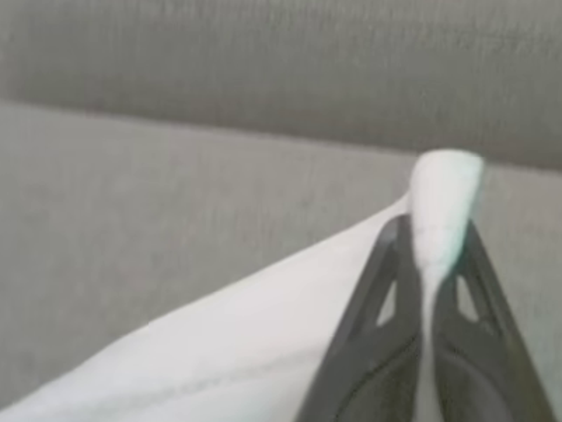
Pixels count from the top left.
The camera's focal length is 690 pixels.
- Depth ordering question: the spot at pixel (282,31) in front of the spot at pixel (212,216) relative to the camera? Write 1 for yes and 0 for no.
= 0
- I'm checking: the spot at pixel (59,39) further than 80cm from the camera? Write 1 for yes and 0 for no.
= 0
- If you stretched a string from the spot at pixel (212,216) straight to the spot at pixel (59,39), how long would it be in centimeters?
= 21.5
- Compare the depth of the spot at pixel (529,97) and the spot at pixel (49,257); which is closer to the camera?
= spot at pixel (49,257)
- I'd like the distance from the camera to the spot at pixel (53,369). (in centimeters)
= 17.6
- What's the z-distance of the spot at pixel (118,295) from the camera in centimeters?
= 18.9
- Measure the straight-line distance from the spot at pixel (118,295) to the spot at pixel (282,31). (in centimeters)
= 18.6
